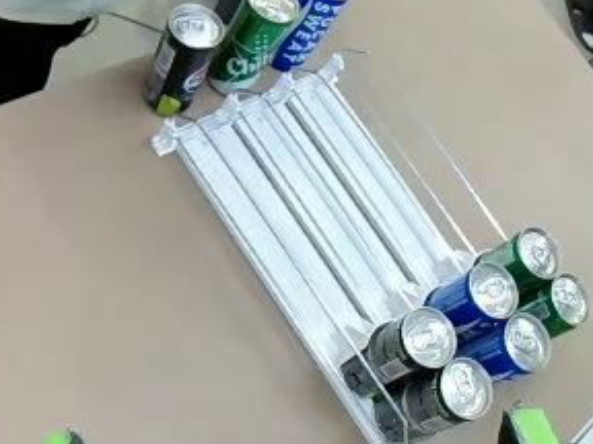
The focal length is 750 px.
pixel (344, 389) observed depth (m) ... 0.679
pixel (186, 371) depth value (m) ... 0.633
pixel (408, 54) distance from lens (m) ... 0.915
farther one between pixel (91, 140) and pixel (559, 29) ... pixel (559, 29)
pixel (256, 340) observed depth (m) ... 0.672
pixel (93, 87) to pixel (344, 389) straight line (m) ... 0.381
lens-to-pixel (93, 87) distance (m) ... 0.712
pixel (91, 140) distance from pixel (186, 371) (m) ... 0.236
